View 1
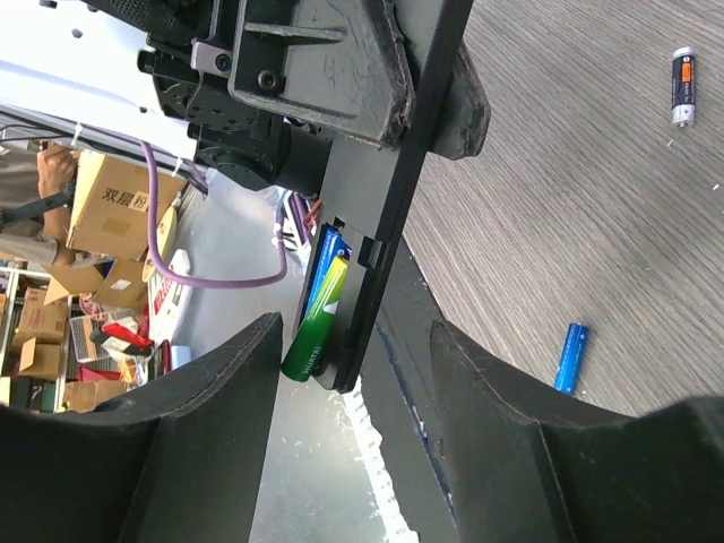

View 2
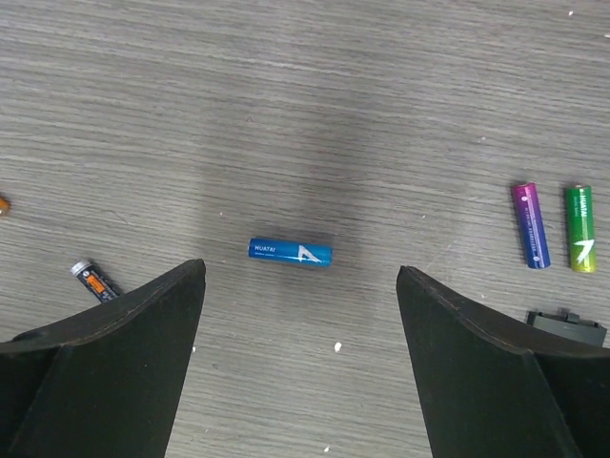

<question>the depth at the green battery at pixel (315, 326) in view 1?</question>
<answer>14.0cm from the camera.</answer>
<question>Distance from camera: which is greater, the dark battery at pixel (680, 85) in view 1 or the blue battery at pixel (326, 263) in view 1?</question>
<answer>The dark battery sits farther back.</answer>
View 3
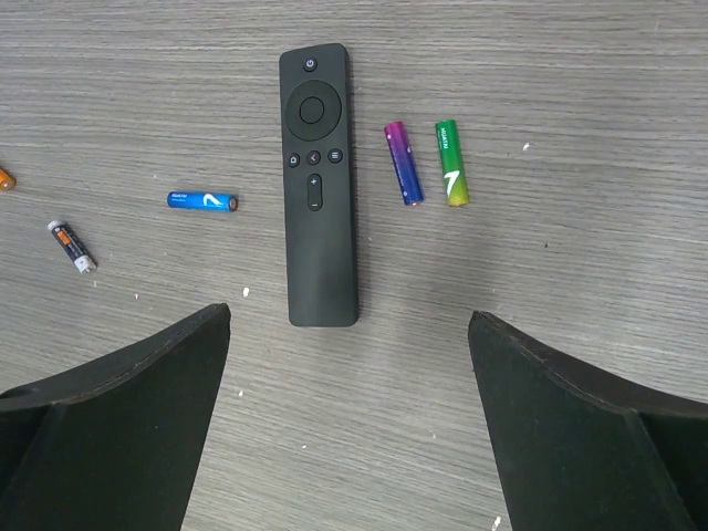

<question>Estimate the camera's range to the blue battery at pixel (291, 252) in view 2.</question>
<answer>I'd say 18.9cm.</answer>
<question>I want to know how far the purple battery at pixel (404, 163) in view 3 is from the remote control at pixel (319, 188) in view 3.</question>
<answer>Estimated: 4.6cm.</answer>
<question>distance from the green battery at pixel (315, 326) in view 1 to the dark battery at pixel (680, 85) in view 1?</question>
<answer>My estimate is 23.2cm.</answer>
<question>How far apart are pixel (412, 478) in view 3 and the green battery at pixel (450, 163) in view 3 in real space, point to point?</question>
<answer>16.8cm</answer>
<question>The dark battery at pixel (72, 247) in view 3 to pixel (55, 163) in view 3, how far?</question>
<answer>My estimate is 6.2cm.</answer>
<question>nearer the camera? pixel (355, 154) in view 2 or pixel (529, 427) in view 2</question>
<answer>Pixel (529, 427) in view 2 is closest.</answer>
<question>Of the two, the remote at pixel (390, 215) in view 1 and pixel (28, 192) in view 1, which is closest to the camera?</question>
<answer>The remote at pixel (390, 215) in view 1 is nearer the lens.</answer>
